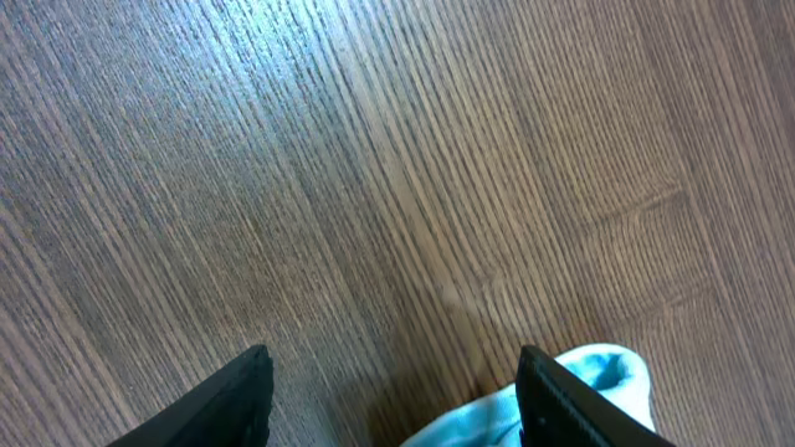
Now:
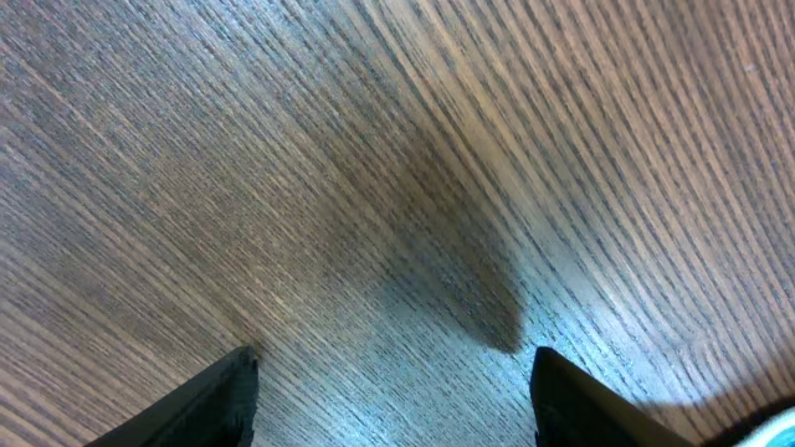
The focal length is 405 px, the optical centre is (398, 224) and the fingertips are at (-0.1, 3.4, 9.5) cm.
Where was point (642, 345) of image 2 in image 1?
[452, 271]
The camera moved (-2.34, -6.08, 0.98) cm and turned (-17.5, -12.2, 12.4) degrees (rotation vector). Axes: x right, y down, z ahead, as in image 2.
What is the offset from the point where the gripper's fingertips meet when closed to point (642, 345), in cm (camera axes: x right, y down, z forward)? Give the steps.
In image 1: (452, 271)
Lens distortion: small
Corrected for the turn = (452, 271) rotated by (17.5, 12.2, -12.4) degrees = (541, 122)
Disparity in y = 122 − 345 = -223 px
Pixels from centre = 122 − 224 = -102 px
Depth = (focal length × move down − pixels from centre × move ahead) ÷ disparity = (405 × (-6.08) − (-102) × 0.98) ÷ (-223) = (-2462.4 − (-99.96)) ÷ (-223) = -2362.44 ÷ (-223) = 10.6 cm
Right of the camera = (x − centre x) × depth ÷ focal length = (642 − 398) × 10.6 ÷ 405 = 6.4 cm
Down from the camera = (y − centre y) × depth ÷ focal length = (345 − 224) × 10.6 ÷ 405 = 3.2 cm
From the fingertips = (right, down, depth) − fingertips = (6.4, 3.2, 10.6) − (-0.1, 3.4, 9.5) = (6.5, -0.2, 1.1) cm
Between the fingers? no
